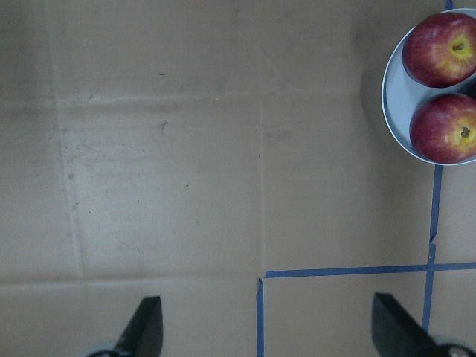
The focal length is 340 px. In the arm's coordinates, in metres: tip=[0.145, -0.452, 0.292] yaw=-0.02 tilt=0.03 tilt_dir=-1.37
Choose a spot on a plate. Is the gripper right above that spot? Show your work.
Plate: pixel (402, 94)
Spot straight below the gripper: (247, 195)
Gap right in the picture ≈ 0.193 m
Gap up in the picture ≈ 0.124 m
Picture right, in the arm's axes = (cos(yaw), sin(yaw)) = (cos(-0.02), sin(-0.02)) = (1.000, -0.020)
Picture up, in the arm's axes = (-sin(yaw), cos(yaw)) = (0.020, 1.000)
Move = gap right × picture right + gap up × picture up = 0.193 × (1.000, -0.020) + 0.124 × (0.020, 1.000) = (0.195, 0.120) m
New position = tip + move = (0.145, -0.452) + (0.195, 0.120) = (0.340, -0.332) m
Length of the move = √(0.195² + 0.120²) = 0.229 m
Lined up (within 0.02 m)? 0.229 ≥ 0.02, so no
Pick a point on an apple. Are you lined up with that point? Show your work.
Apple: pixel (443, 122)
Spot straight below the gripper: (247, 195)
Gap right in the picture ≈ 0.213 m
Gap up in the picture ≈ 0.088 m
Picture right, in the arm's axes = (cos(yaw), sin(yaw)) = (cos(-0.02), sin(-0.02)) = (1.000, -0.020)
Picture up, in the arm's axes = (-sin(yaw), cos(yaw)) = (0.020, 1.000)
Move = gap right × picture right + gap up × picture up = 0.213 × (1.000, -0.020) + 0.088 × (0.020, 1.000) = (0.215, 0.084) m
New position = tip + move = (0.145, -0.452) + (0.215, 0.084) = (0.360, -0.368) m
Length of the move = √(0.215² + 0.084²) = 0.231 m
Lined up (within 0.02 m)? 0.231 ≥ 0.02, so no
